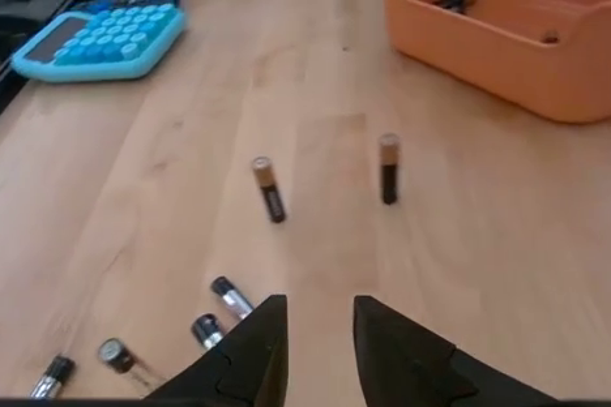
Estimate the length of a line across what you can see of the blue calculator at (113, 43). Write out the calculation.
True span ≈ 16.6 cm
Edges: (16, 51), (175, 39)
Span in the image = √((175 - 16)² + (51 - 39)²) = 159 px
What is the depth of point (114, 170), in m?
0.31
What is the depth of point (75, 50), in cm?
40.3
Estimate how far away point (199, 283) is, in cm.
23.2
